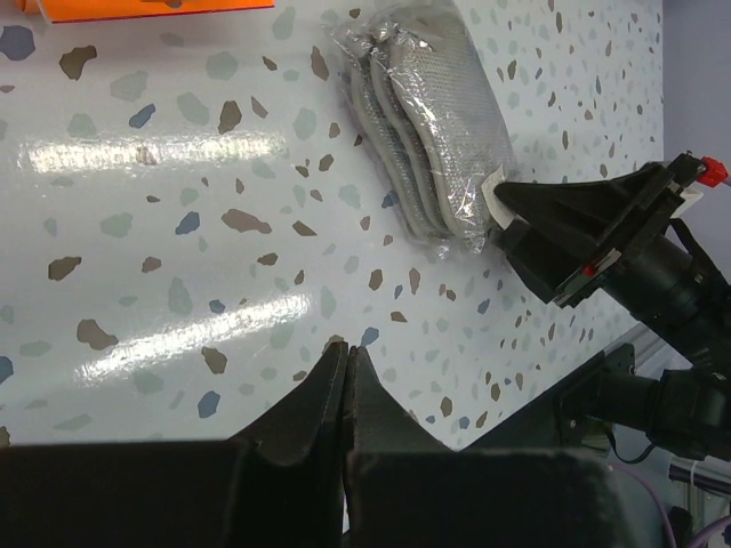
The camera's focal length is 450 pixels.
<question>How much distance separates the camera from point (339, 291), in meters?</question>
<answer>0.308 meters.</answer>
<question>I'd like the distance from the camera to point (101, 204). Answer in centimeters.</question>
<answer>21.5 centimeters.</answer>
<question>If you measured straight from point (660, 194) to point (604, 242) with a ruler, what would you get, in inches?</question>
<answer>2.4 inches.</answer>
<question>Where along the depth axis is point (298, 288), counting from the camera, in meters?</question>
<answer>0.288 meters.</answer>
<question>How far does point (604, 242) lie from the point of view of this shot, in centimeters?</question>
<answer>30.0 centimeters.</answer>
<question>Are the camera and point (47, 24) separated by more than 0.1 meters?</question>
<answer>Yes.</answer>
